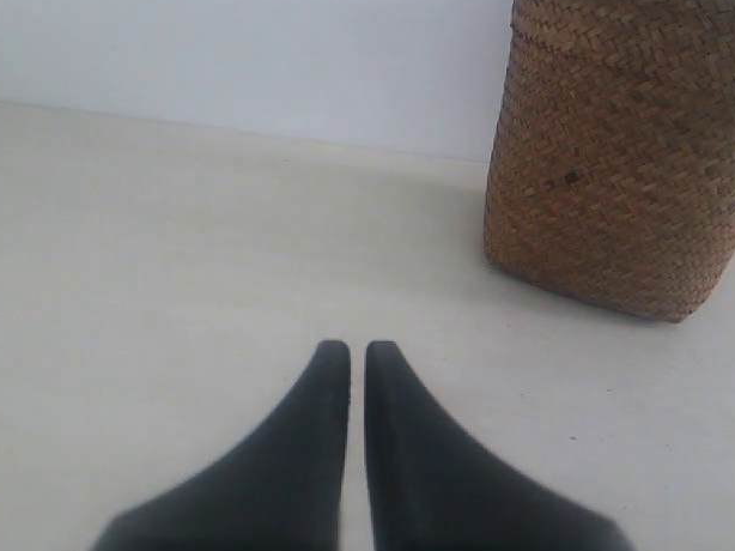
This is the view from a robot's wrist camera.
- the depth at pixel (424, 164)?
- 645 millimeters
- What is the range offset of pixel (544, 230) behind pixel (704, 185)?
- 65 millimeters
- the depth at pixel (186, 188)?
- 546 millimeters
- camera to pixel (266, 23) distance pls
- 582 millimeters
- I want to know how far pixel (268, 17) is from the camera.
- 579 millimeters
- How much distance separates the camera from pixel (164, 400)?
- 345 millimeters
